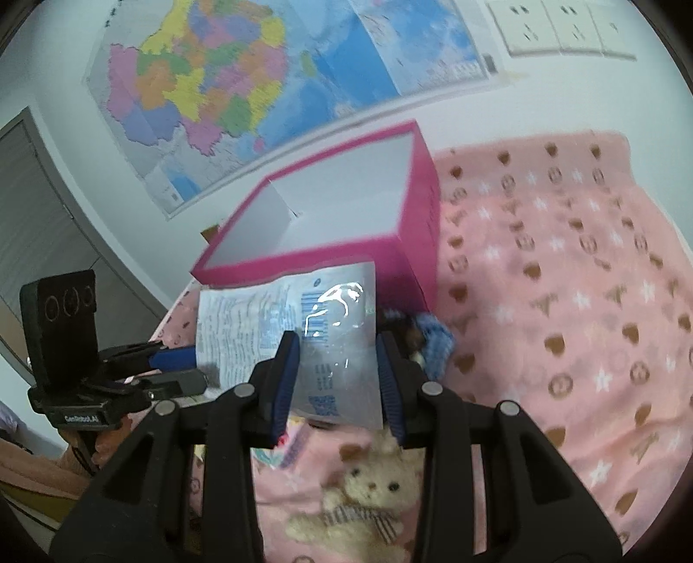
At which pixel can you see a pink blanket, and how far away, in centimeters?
(564, 303), 17.2 centimeters

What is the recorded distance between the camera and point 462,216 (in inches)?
12.05

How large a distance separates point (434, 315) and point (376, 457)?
134mm

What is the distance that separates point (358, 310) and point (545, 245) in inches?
8.99

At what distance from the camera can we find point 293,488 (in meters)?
0.170

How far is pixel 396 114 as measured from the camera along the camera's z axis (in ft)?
1.088

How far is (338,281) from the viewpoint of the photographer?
0.122 m

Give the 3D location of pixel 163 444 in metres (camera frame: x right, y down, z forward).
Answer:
(-0.047, 0.043, 0.048)

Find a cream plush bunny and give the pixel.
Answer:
(368,494)

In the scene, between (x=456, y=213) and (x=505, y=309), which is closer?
(x=505, y=309)

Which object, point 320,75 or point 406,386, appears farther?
point 320,75

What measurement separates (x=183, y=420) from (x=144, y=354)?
0.500 ft

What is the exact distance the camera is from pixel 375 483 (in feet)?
0.501

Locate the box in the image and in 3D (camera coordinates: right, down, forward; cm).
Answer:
(346, 216), at (0.1, -10.3, 41.8)

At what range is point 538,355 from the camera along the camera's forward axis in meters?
0.161

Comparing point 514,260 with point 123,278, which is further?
point 123,278

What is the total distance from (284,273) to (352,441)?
15.9cm

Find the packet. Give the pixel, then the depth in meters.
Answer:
[303, 329], 0.119 meters

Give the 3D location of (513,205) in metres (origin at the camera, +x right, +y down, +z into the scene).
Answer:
(0.209, -0.093, 0.278)

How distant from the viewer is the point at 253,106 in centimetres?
37.6

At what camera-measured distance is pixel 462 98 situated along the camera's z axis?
0.280 metres
